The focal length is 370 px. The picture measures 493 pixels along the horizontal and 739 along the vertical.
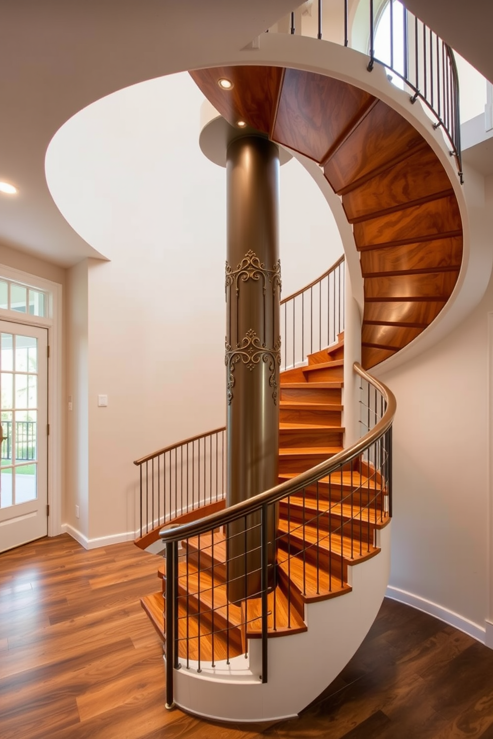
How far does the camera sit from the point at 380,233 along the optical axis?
8.61 feet

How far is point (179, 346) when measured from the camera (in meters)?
4.17

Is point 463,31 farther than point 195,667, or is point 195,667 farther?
point 195,667

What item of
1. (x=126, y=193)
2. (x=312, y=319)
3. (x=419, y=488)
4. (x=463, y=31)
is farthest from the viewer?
(x=312, y=319)

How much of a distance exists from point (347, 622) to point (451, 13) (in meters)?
2.46

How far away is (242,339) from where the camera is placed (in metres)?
2.39

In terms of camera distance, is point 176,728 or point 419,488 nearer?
point 176,728

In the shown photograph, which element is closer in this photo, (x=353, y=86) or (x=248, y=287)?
(x=353, y=86)

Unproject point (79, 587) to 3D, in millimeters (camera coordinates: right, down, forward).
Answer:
(-1301, 1704, 2924)

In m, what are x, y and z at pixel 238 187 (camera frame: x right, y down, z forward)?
(-0.05, -1.17, 2.42)

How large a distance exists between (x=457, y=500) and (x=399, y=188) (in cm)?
219

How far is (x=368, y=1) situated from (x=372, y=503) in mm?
3763

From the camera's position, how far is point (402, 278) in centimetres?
282

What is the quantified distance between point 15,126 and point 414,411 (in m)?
3.14

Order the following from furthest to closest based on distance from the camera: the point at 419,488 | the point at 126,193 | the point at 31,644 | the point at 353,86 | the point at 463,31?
1. the point at 126,193
2. the point at 419,488
3. the point at 31,644
4. the point at 353,86
5. the point at 463,31

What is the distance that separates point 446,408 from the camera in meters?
2.83

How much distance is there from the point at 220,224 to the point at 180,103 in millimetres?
1346

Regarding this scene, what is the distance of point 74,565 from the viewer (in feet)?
10.7

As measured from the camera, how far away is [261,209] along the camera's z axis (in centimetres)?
240

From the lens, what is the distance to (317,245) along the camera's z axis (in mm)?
4824

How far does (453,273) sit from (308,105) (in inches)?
57.7

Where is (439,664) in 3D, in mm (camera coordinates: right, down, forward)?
(1166, 1785, 2264)

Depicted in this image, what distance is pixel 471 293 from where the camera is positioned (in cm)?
251
